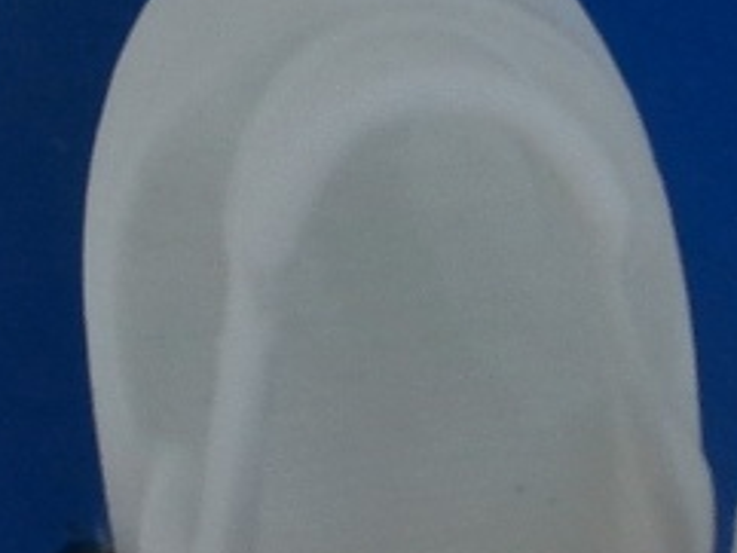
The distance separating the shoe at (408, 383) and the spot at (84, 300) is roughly 36 mm.
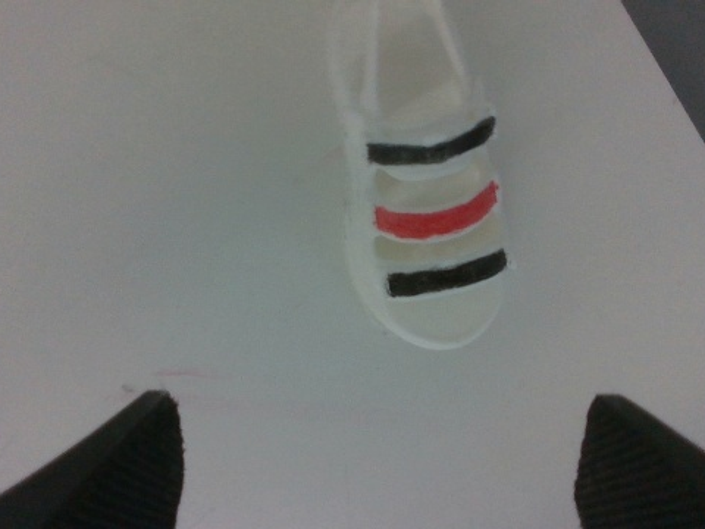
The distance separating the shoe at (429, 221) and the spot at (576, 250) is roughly 65 mm.
